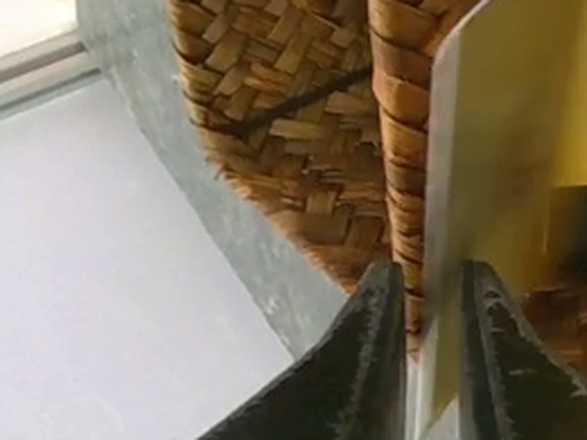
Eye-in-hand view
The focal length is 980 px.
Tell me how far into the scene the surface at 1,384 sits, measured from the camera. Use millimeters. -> 632 mm
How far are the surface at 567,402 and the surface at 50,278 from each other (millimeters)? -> 606 mm
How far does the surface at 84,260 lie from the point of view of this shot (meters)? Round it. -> 0.67 m
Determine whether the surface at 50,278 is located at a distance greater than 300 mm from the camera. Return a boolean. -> true
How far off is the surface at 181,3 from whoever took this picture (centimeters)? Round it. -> 26 cm
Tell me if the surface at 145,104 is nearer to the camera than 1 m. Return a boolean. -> true
